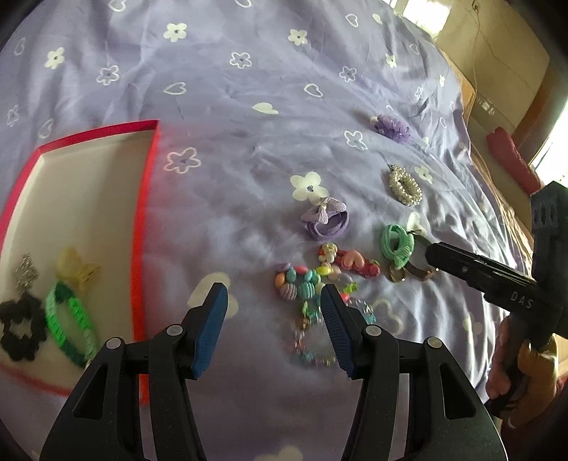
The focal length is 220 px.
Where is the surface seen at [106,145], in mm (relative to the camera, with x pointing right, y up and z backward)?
(-221, 115, -208)

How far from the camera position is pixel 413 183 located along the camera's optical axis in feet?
0.882

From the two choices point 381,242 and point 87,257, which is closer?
point 87,257

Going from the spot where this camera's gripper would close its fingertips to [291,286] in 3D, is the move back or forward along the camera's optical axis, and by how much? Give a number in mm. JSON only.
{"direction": "forward", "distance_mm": 32}

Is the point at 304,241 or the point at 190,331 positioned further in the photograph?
the point at 304,241

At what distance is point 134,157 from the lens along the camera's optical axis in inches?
8.26

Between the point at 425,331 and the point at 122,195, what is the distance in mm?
328

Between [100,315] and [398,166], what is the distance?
414mm

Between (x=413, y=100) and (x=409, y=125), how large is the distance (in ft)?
0.284

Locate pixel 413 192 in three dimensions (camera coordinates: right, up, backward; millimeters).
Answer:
(198, 58, -261)

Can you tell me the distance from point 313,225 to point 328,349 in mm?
106

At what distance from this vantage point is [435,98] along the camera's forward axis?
44.1cm

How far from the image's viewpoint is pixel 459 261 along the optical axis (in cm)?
12.1

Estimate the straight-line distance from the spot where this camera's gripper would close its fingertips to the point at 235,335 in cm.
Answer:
4.6

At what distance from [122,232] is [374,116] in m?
0.471

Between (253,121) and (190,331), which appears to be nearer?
(190,331)

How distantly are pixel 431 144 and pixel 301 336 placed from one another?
2.105ft

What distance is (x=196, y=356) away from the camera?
67mm

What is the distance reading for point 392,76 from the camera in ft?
1.267

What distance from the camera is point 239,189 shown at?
211 mm

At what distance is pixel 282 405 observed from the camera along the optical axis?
0.114 meters

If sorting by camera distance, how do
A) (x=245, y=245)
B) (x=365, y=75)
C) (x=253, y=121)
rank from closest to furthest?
(x=245, y=245)
(x=253, y=121)
(x=365, y=75)

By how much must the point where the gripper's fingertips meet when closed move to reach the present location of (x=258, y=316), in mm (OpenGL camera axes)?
(-11, -26, -21)

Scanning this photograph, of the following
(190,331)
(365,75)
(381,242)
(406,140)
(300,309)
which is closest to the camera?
(190,331)

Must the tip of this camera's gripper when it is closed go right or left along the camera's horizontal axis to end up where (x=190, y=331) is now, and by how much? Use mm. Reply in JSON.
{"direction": "left", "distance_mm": 33}

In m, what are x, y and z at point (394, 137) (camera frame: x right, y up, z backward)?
(0.223, 0.178, -0.334)

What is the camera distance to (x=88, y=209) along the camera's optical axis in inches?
6.50
